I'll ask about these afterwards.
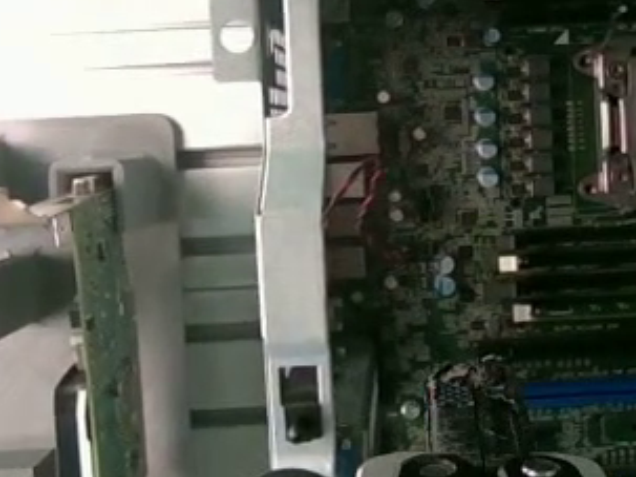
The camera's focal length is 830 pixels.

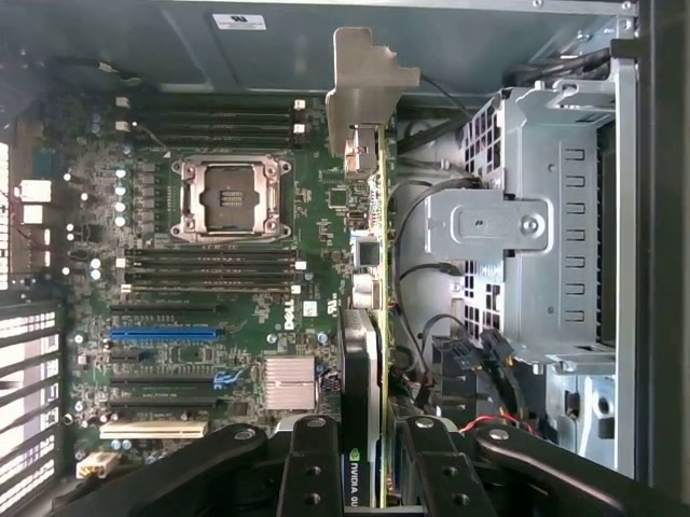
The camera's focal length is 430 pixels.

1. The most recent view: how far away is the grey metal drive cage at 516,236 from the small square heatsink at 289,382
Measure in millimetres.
218 millimetres
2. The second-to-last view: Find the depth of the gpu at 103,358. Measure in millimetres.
329 millimetres
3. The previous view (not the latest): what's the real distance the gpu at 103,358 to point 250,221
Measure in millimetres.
92 millimetres
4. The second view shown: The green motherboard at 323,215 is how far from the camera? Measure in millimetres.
370 millimetres
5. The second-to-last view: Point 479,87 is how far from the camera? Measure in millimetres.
341 millimetres
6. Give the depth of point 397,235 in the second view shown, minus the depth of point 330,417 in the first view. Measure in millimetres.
150 millimetres
